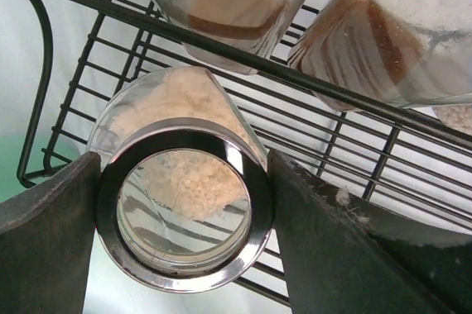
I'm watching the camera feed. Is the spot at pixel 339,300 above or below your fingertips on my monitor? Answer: below
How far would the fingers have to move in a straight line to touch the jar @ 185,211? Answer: 1.2 inches
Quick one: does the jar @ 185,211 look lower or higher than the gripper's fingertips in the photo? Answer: lower
